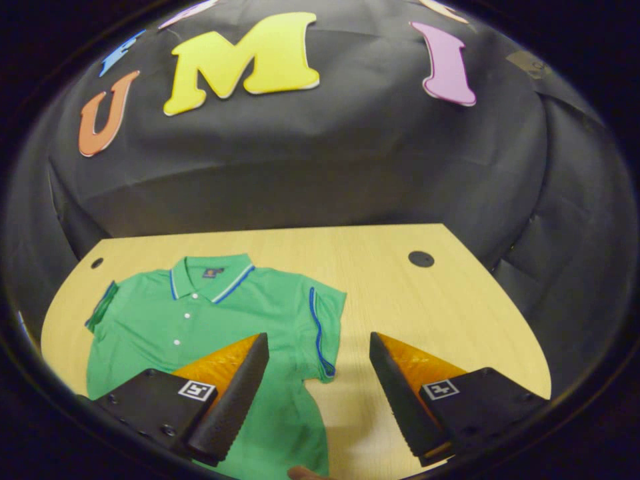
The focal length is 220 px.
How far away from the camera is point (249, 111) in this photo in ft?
1.092

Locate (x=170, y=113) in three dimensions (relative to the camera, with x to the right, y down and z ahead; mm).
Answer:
(-336, -331, 309)

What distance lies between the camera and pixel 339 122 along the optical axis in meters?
0.352

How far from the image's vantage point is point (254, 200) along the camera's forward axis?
1.480 ft

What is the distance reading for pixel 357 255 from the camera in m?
0.415

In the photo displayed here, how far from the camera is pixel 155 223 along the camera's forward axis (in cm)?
46.2

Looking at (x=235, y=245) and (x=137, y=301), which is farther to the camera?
(x=235, y=245)

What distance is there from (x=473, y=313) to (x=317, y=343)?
0.254m

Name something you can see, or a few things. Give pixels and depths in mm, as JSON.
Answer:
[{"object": "green polo shirt", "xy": [210, 320], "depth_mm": 265}, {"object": "wooden table", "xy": [423, 299], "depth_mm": 305}]

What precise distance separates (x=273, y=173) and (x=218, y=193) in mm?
137

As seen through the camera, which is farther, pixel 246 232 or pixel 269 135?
pixel 246 232

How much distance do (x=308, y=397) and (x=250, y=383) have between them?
5.35 inches

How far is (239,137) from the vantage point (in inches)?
14.07

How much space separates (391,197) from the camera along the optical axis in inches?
18.44

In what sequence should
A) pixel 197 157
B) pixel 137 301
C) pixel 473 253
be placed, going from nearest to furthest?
pixel 137 301
pixel 197 157
pixel 473 253

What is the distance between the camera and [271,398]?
165 mm

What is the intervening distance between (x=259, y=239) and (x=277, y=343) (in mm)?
289

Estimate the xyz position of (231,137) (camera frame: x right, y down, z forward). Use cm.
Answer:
(-17.6, -23.4, 35.5)
